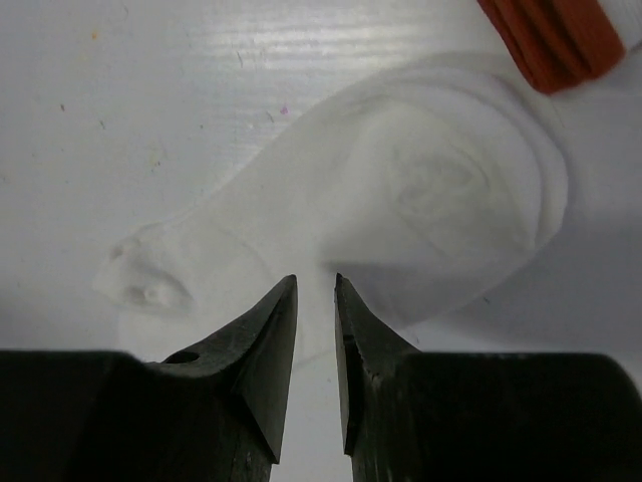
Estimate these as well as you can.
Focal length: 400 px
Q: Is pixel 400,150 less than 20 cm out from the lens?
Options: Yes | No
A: Yes
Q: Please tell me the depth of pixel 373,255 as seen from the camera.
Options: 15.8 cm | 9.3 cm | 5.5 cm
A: 15.8 cm
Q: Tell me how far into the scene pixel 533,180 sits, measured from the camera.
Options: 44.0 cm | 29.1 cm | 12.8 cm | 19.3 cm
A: 12.8 cm
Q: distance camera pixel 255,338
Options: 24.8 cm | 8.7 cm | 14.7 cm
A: 8.7 cm
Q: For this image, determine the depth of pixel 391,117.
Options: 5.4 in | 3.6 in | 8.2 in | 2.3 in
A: 5.4 in
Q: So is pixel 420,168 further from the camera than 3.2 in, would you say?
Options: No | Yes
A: Yes
